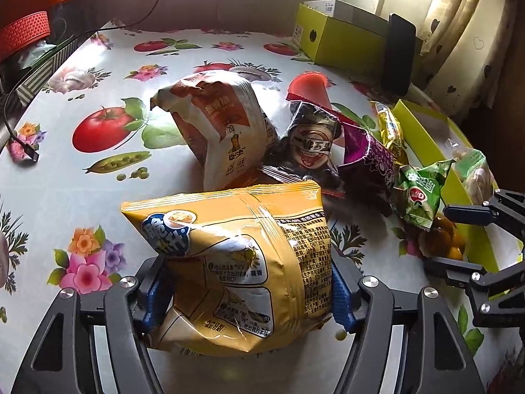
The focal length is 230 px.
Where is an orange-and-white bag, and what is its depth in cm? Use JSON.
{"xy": [219, 127], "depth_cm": 13.0}
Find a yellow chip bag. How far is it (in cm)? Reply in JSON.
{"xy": [237, 263], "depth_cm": 7.2}
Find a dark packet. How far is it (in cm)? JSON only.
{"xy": [308, 149], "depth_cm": 17.3}
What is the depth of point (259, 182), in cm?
15.8
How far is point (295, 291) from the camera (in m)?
0.07
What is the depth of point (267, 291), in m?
0.07
